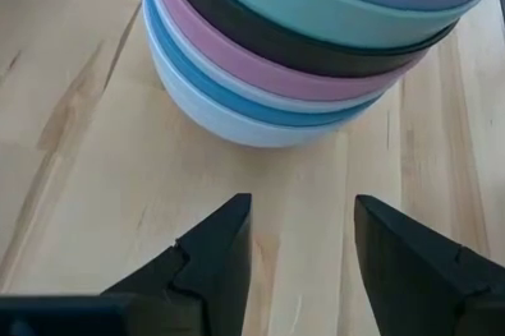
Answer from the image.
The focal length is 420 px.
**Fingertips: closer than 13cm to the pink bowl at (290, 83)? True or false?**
true

